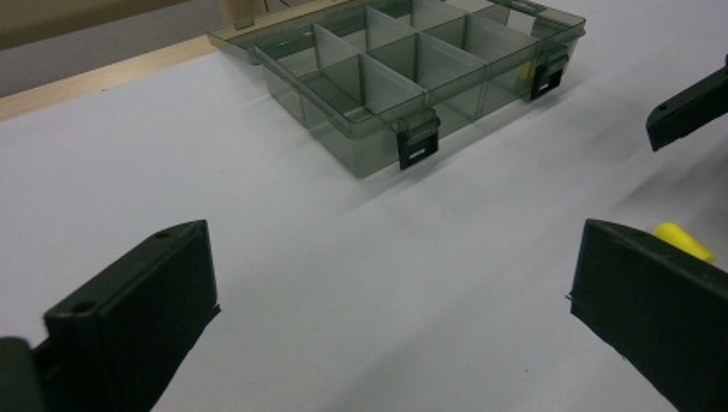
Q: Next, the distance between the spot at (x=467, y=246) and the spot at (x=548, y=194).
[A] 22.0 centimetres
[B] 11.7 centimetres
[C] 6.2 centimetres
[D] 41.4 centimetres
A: [C]
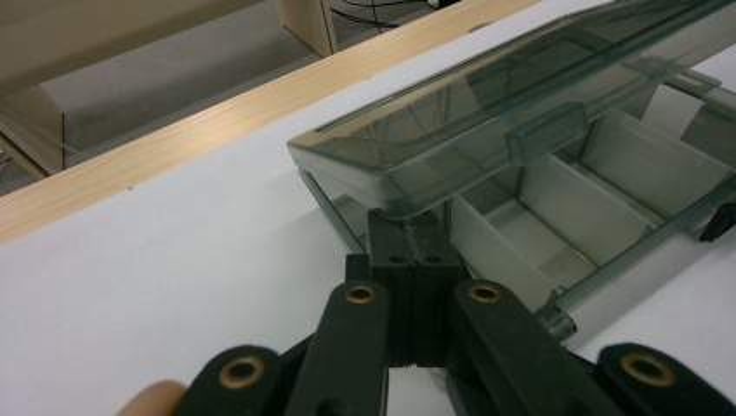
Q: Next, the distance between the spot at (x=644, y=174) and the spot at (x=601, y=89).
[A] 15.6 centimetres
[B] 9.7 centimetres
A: [B]
